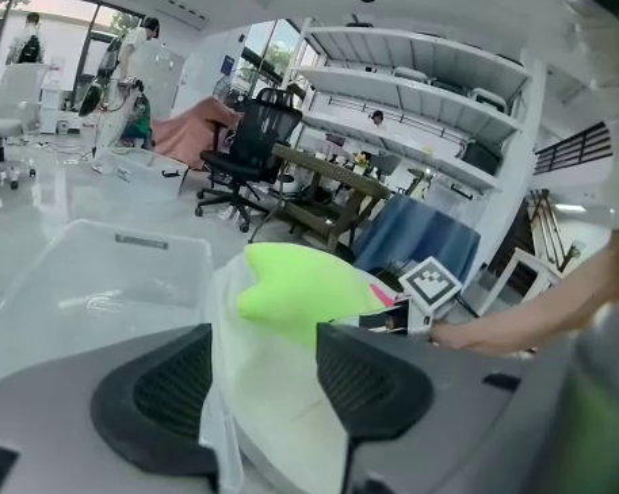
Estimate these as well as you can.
Prompt: What's farther from the viewpoint: the spot at (412, 77) or the spot at (229, 96)?
Response: The spot at (229, 96).

Prompt: Can you tell if the spot at (171, 45) is closer to the camera than the spot at (329, 90)?
Response: No.

Prompt: Of the spot at (115, 260) and the spot at (385, 157), which has the smaller depth?
Response: The spot at (115, 260).

Prompt: Need depth of the spot at (407, 103) from the camera. I need it in m.
Response: Roughly 1.55m.

Prompt: How far apart, point to point, are the spot at (407, 103) and the spot at (329, 90)? I need it in m.
Response: Roughly 0.85m.

